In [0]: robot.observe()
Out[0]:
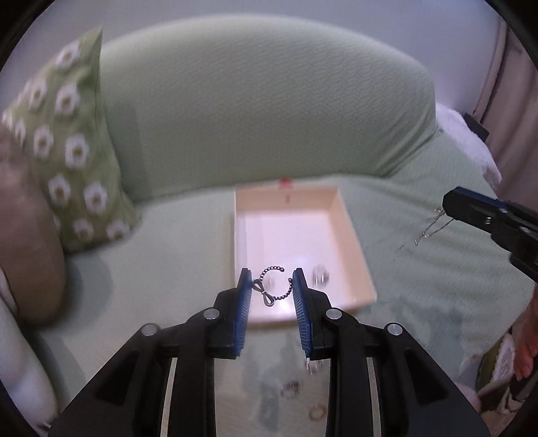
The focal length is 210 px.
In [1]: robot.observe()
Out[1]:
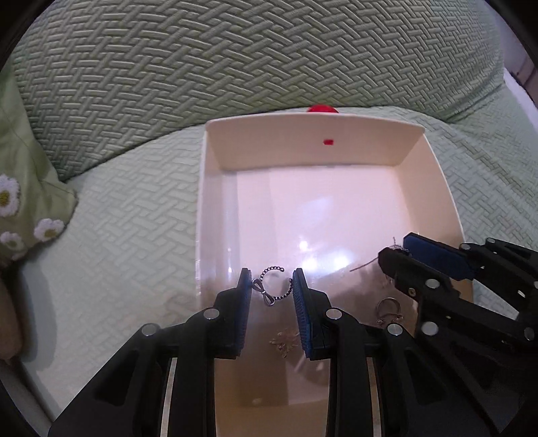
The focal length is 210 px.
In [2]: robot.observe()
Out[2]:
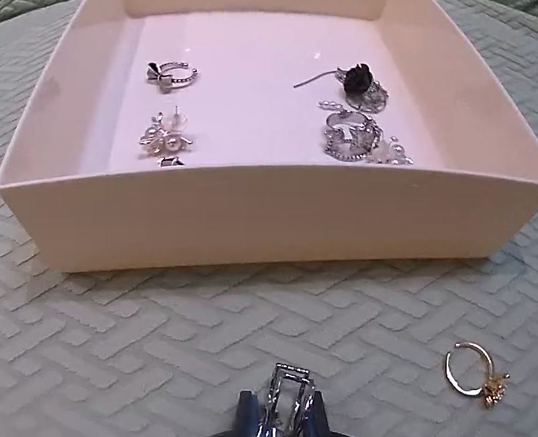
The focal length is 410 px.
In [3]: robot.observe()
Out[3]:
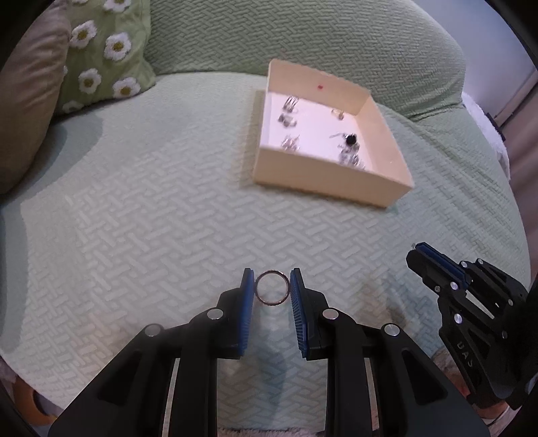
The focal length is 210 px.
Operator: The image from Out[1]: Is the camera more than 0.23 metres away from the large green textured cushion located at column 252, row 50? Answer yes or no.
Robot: no
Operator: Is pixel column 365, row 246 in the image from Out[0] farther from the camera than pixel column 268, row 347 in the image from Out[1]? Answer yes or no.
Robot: yes
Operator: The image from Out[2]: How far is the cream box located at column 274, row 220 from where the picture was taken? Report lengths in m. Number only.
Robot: 0.118
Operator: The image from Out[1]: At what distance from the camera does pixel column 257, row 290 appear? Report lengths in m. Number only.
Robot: 0.135
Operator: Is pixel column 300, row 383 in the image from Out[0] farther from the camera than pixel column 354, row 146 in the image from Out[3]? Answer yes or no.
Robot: no
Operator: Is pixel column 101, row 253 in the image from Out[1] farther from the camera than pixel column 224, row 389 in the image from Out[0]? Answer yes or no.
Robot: no
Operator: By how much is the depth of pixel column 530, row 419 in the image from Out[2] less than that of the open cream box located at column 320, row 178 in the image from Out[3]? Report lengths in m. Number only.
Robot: 0.072
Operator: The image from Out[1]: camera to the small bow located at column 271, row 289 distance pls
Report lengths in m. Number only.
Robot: 0.135
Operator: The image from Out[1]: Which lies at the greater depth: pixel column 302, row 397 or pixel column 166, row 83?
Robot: pixel column 166, row 83
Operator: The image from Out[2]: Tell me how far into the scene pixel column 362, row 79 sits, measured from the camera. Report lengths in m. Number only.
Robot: 0.191
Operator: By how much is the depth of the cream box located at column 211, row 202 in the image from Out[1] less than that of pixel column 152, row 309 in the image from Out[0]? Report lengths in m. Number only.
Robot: 0.119
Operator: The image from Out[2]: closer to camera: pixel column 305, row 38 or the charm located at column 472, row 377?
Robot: charm located at column 472, row 377
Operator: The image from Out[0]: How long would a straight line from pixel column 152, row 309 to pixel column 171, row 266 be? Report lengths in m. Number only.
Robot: 0.073
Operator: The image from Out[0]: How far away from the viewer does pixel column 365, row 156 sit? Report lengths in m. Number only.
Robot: 0.422
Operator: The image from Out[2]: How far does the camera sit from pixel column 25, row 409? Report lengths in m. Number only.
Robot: 0.105
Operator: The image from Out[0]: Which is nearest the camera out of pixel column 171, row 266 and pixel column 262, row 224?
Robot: pixel column 171, row 266
